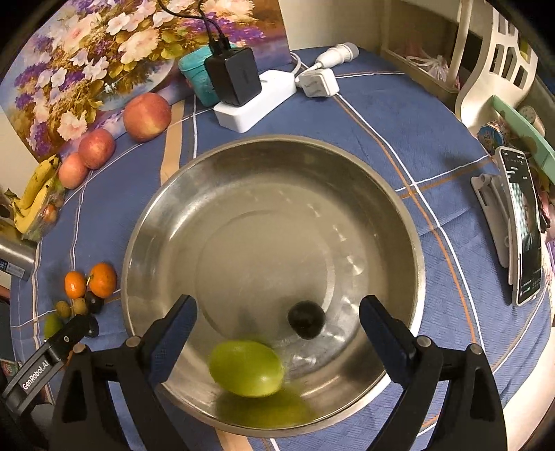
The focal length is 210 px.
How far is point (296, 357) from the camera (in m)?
0.137
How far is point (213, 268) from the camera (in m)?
0.171
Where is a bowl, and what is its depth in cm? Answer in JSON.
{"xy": [264, 224], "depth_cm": 17.8}
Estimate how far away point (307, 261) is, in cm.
16.2
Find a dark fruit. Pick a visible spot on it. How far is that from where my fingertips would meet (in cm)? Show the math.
Where the fingertips would meet: pixel (278, 296), depth ≈ 12.9 cm
Dark fruit: pixel (305, 317), depth ≈ 12.5 cm
Ahead = object depth - fingertip depth = 12.5 - 12.9 = -0.4 cm
Right of the fingertips ≈ 1.7 cm
Down from the fingertips ≈ 1.3 cm
Total distance = sqrt(ahead^2 + right^2 + down^2) = sqrt((-0.4)^2 + 1.7^2 + 1.3^2) = 2.2 cm
